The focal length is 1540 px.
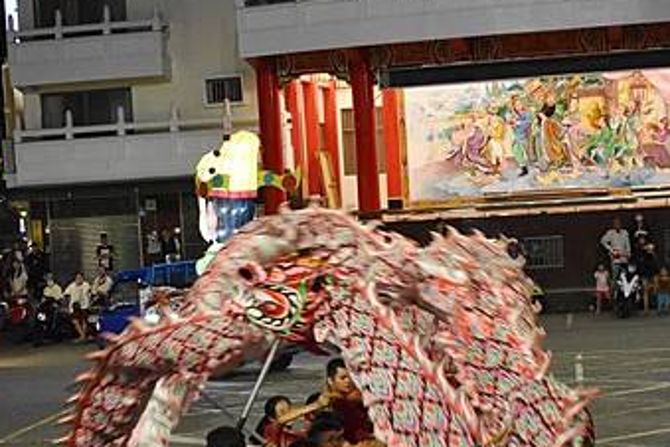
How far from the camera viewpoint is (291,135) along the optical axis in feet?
125

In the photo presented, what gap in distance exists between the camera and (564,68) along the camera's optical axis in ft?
114

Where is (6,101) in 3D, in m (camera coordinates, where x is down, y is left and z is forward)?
(-3.18, 8.58, 40.27)

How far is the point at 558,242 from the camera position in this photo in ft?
105

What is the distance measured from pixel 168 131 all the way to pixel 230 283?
30.3m

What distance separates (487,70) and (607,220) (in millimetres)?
5160

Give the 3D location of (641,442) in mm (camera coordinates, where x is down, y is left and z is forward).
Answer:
(2177, -3053, 15397)

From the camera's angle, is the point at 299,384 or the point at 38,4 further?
the point at 38,4

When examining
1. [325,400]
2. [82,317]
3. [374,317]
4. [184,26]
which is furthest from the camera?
[184,26]

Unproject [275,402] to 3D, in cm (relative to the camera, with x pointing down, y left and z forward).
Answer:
(118, 39, 1013)

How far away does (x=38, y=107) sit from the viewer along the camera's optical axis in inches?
1568

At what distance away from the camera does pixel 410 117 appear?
36.7 metres

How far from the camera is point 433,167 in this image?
3645 centimetres

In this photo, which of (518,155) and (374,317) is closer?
(374,317)

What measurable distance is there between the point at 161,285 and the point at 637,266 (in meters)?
9.16

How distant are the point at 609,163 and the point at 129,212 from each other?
39.3 feet

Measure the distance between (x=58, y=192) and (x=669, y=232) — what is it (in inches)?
616

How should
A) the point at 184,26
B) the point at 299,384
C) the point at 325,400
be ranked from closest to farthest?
the point at 325,400 → the point at 299,384 → the point at 184,26

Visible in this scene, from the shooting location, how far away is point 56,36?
3869 cm

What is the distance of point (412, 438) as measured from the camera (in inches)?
276

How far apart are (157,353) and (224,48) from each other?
30764mm

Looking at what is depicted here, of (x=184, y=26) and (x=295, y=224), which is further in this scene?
(x=184, y=26)

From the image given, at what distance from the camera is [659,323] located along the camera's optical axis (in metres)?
27.5
